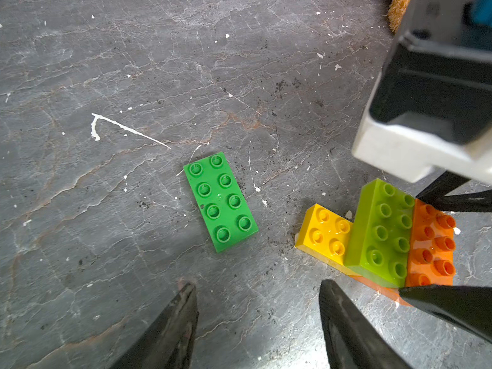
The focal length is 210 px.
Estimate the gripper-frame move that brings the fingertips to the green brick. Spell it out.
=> Left by three centimetres, then up by one centimetre, then forward by six centimetres.
